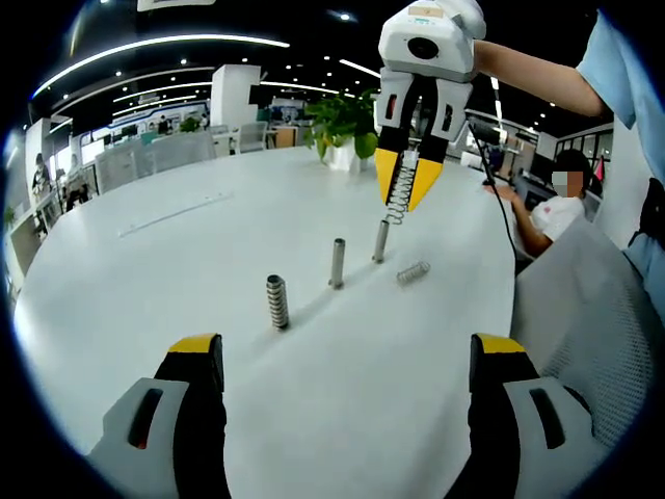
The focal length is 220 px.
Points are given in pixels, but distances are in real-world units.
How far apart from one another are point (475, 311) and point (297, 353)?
205mm

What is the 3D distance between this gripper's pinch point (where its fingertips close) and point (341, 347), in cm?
7.1

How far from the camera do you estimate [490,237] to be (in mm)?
403

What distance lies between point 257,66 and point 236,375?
6425mm

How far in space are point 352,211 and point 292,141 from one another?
4.354 metres

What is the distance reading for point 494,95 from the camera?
376.9 cm

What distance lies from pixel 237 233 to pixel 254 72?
607.0cm

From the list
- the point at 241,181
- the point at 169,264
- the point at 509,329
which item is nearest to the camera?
the point at 509,329

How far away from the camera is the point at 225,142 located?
8.162 ft

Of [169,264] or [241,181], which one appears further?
[241,181]

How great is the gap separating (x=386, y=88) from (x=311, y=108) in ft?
2.203

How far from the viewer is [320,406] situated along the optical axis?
12.9cm

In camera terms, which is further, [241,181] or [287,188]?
[241,181]

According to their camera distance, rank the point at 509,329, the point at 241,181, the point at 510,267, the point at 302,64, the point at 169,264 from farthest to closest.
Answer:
1. the point at 302,64
2. the point at 241,181
3. the point at 510,267
4. the point at 169,264
5. the point at 509,329

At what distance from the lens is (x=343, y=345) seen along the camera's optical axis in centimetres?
18.0

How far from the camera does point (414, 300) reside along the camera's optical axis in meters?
0.235

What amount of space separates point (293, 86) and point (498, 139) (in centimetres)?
572.2

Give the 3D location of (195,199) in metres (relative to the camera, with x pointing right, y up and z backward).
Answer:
(-0.352, 0.107, -0.442)

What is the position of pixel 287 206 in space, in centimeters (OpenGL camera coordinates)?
(-10.9, 7.4, -43.2)

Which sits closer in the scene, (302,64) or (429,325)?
(429,325)

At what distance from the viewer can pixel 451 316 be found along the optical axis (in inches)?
8.45

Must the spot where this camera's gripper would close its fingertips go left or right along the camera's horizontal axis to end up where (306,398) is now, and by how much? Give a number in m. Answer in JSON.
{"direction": "left", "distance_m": 0.030}

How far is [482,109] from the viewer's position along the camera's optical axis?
4.333 metres

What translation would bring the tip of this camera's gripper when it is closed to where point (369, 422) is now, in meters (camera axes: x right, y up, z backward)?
(0.017, -0.071, -0.004)

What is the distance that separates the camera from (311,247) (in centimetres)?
30.9

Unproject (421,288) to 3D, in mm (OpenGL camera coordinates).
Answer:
(98, -55, -253)

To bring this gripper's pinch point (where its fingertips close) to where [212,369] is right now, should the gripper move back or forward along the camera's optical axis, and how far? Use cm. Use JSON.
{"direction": "back", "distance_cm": 4.9}
